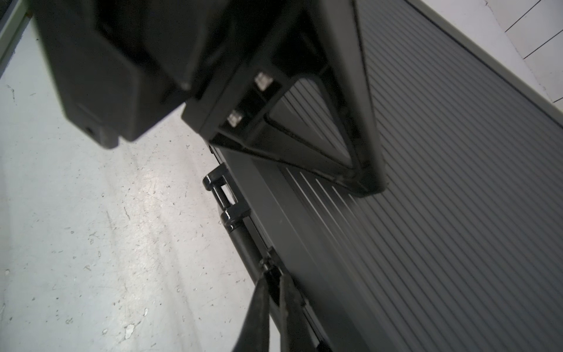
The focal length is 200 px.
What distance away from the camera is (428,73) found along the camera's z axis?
145 millimetres

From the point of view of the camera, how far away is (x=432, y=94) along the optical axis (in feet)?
0.457

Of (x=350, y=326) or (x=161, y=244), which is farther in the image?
(x=161, y=244)

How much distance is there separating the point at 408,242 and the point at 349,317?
0.157 ft

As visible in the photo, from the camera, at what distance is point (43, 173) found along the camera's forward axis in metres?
0.186

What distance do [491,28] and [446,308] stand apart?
0.464m

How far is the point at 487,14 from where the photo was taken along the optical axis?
0.336 m

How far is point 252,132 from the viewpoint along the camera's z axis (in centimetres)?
8.1

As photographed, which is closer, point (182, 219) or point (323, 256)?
point (323, 256)

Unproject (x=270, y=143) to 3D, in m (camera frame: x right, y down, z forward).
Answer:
(-0.002, -0.013, 0.088)

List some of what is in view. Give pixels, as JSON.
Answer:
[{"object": "black handle", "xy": [244, 244]}]

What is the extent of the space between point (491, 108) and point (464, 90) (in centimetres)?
2.2

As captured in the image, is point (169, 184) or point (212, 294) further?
point (169, 184)

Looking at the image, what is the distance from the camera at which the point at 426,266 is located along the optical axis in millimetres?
100

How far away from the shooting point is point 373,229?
10.4cm

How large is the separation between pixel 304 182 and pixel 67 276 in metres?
0.206

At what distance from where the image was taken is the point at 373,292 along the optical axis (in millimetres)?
95

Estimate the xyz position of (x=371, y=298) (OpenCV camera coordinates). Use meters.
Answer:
(0.046, 0.055, 0.094)
